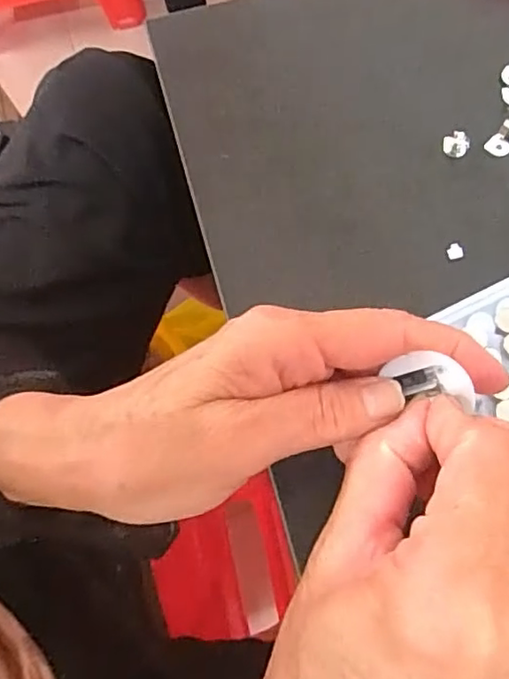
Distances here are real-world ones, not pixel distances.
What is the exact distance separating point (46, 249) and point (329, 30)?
19.8cm

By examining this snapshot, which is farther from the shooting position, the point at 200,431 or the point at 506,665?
the point at 200,431

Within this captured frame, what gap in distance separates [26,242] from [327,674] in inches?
10.86

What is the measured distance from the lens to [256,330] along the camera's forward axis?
19.2 centimetres

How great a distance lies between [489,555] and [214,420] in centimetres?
8.5

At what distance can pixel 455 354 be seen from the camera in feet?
0.638

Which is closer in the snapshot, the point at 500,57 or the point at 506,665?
the point at 506,665

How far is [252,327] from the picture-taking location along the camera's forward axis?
193 millimetres

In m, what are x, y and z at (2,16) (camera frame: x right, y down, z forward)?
(-0.492, -0.649, 1.221)

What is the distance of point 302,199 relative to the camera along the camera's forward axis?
0.297m

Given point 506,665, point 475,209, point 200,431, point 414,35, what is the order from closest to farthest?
point 506,665
point 200,431
point 475,209
point 414,35

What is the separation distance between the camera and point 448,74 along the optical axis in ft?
1.016

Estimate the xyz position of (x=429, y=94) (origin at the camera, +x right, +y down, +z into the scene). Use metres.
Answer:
(0.095, -0.133, 0.307)

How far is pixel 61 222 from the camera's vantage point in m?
0.342

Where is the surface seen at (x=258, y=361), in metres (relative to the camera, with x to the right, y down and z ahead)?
(0.003, 0.006, 0.188)

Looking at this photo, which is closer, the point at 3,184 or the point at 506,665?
the point at 506,665

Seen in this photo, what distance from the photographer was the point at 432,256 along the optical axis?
0.912 ft

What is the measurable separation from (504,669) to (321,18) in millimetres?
323

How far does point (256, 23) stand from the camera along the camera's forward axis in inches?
13.12

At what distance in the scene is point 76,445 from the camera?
0.664ft

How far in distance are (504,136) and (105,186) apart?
21.4cm

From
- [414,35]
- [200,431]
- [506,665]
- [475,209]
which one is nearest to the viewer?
[506,665]

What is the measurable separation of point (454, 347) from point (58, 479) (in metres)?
0.133
